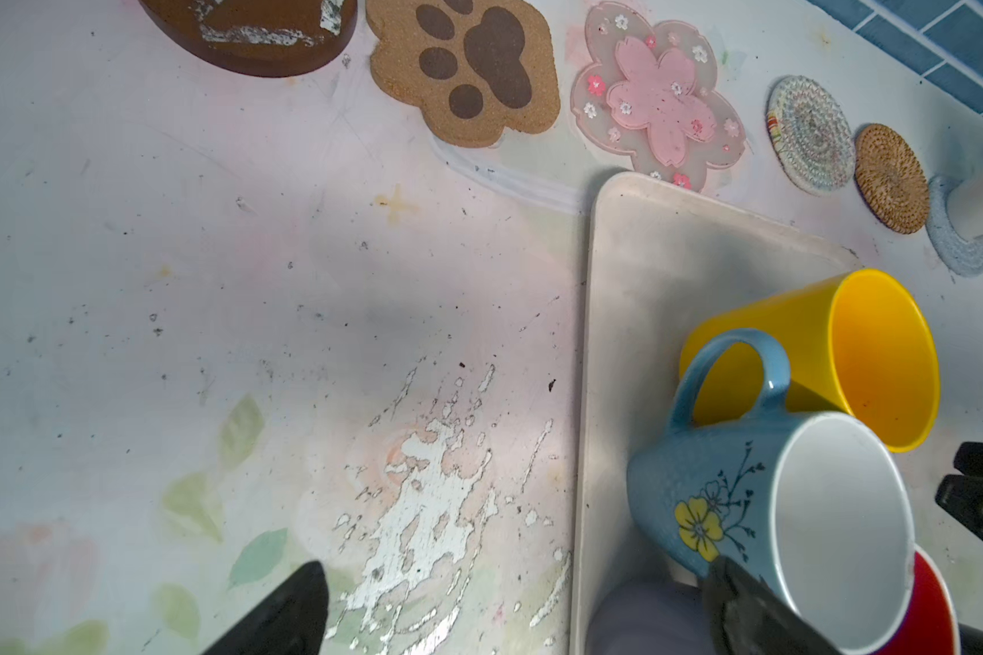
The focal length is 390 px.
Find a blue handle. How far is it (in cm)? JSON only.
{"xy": [775, 360], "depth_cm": 17.1}
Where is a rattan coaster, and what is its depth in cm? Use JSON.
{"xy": [889, 174], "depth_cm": 38.0}
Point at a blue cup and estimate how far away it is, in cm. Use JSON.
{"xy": [775, 489], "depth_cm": 13.8}
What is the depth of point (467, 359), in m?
0.217
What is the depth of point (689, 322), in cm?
27.0
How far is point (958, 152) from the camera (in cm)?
44.1
